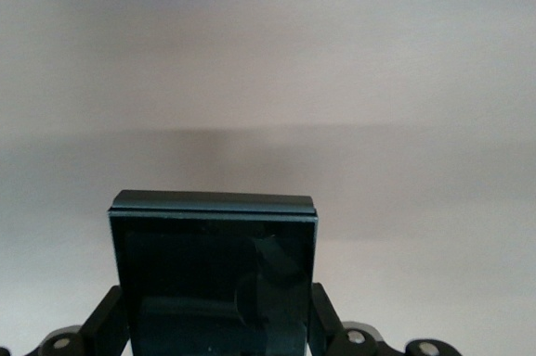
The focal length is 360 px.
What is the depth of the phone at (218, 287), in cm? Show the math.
Physical size ≈ 6.7 cm
Opposite edges: (121, 284), (310, 291)
Size in the image = √((310 − 121)² + (291 − 284)²) = 189 px
Distance from the camera = focal length × physical size / size in the image = 360 × 6.7 / 189 = 12.8 cm
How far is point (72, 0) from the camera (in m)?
0.16
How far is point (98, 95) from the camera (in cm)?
18.7
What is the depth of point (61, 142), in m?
0.20
